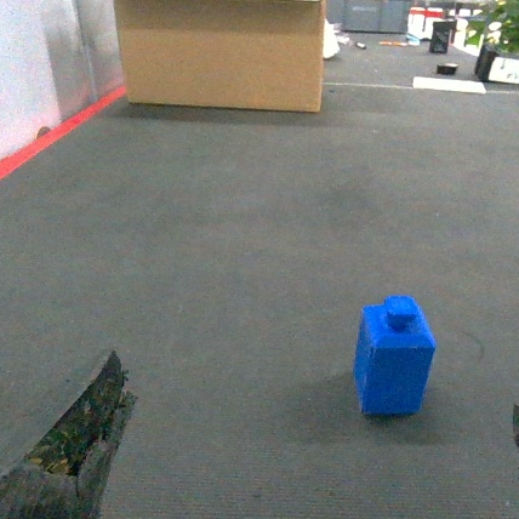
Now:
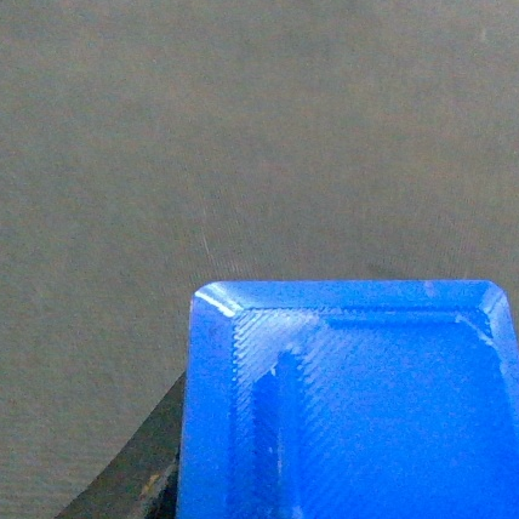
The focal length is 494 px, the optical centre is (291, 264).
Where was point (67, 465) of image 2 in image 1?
[274, 371]
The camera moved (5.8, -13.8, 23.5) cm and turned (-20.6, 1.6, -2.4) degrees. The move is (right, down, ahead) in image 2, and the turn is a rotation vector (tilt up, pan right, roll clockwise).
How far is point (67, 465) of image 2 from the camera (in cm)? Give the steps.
Same point in image 1: (274, 371)
Lens distortion: small
With the camera's turn undone = (274, 371) rotated by (20.6, -1.6, 2.4) degrees = (260, 190)
Disparity in y = 190 − 465 = -275 px
Pixels from centre = 190 − 264 = -74 px
Depth = (focal length × move down − pixels from centre × move ahead) ÷ disparity = (494 × (-13.8) − (-74) × 23.5) ÷ (-275) = (-6817.2 − (-1739)) ÷ (-275) = -5078.2 ÷ (-275) = 18.5 cm
